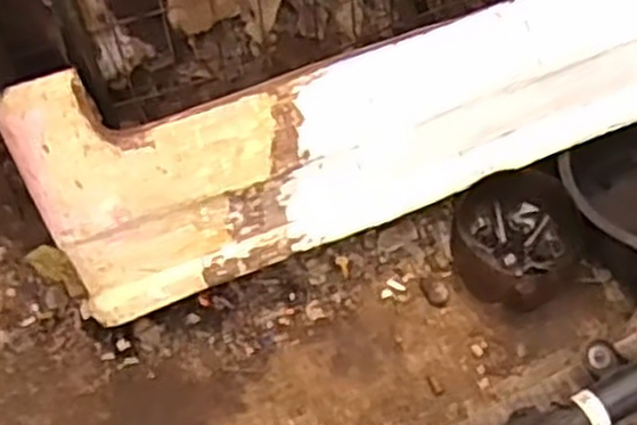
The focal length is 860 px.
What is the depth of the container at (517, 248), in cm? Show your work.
Opposite edges: (517, 171), (518, 311)
Actual size ≈ 27.2 cm
Size in the image = sqrt((518 - 517)^2 + (311 - 171)^2) = 140 px
Depth = focal length * actual size / size in the image = 860 * 27.2 / 140 = 167.1 cm
